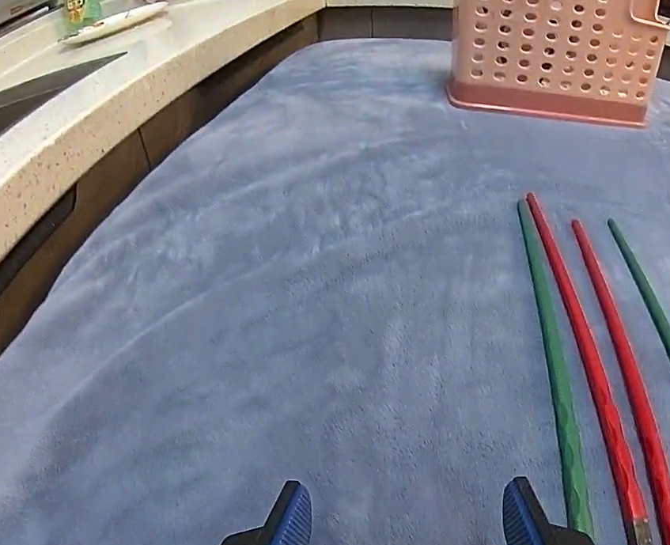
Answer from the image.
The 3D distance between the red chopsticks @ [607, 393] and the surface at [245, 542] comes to 151 mm.
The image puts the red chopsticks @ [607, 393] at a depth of 167 mm.
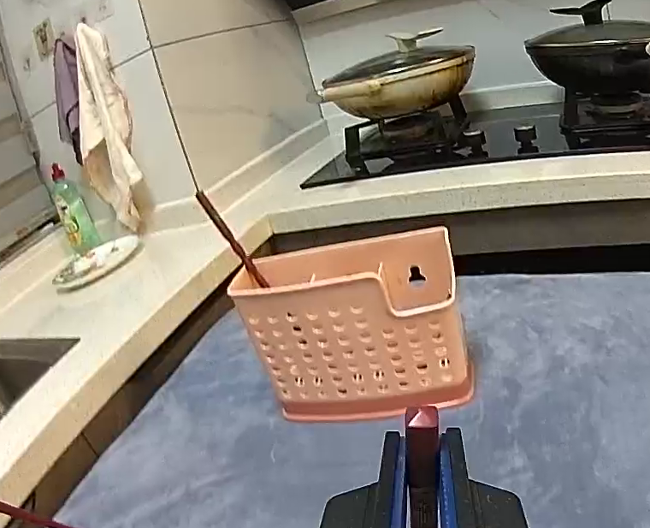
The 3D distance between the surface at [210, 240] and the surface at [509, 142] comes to 558 mm.
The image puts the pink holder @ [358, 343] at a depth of 435 mm.
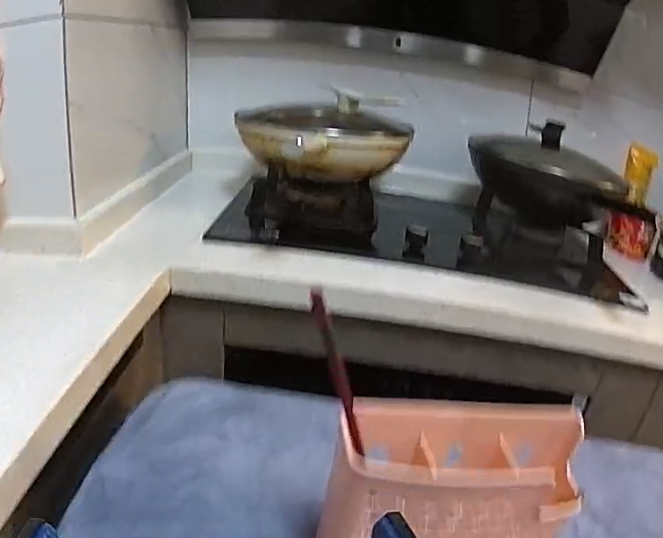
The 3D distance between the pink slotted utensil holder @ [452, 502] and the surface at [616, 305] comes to 670 mm.
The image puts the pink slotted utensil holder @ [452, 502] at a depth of 303 mm.
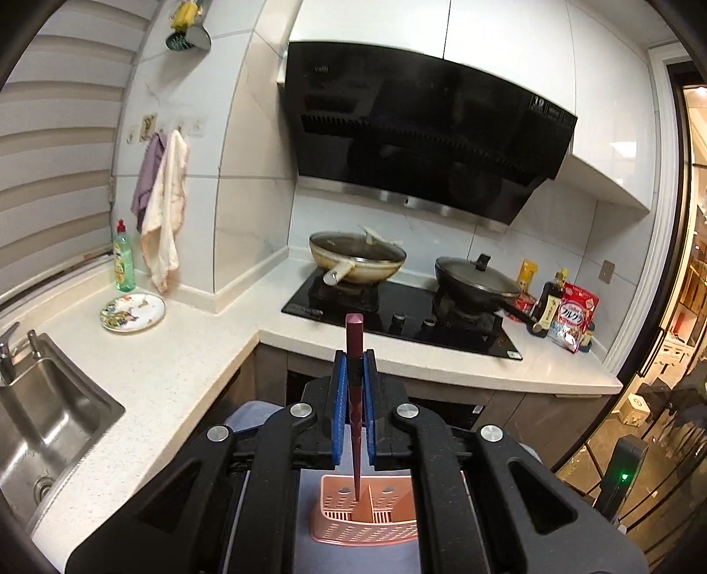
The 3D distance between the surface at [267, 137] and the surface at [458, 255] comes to 889 mm.
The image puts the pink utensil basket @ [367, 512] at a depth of 254 mm.
